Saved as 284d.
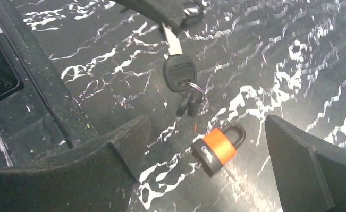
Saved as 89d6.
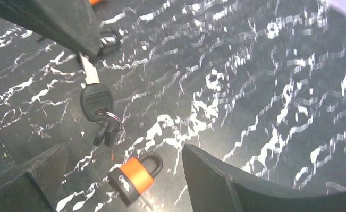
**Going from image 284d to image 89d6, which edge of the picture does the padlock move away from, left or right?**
right

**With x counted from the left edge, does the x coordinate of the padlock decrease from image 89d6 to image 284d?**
no

